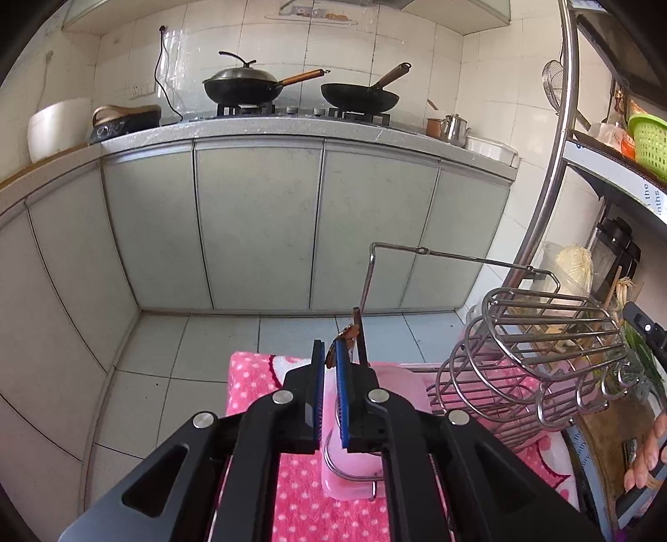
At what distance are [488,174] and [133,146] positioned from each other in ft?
4.107

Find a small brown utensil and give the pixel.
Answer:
(345, 336)

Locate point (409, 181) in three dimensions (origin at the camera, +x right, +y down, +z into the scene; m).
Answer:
(0.262, -0.337, 0.784)

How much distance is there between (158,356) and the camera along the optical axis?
81.2 centimetres

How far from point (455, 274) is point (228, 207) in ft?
3.151

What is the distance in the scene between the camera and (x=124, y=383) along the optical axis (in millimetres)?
670

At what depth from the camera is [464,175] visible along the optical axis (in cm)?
78.6

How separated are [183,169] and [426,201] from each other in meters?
0.820

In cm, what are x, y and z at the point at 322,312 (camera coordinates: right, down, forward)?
(-3.7, 12.5, 108.4)

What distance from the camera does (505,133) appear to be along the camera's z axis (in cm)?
79.2

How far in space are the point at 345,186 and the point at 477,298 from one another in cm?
83.1

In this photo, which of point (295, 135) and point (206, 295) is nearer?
point (295, 135)

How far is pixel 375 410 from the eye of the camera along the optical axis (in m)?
0.073

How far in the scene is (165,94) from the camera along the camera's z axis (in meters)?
0.821

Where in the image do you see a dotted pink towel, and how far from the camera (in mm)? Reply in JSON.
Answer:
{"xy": [258, 375], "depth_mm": 309}

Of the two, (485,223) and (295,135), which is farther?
(485,223)

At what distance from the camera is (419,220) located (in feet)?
2.873

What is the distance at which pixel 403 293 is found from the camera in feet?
3.561

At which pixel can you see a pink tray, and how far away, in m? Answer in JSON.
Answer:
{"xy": [343, 490], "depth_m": 0.191}

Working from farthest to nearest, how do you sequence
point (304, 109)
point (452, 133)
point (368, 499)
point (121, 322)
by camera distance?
point (304, 109) > point (452, 133) > point (121, 322) > point (368, 499)

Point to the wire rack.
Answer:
(542, 334)
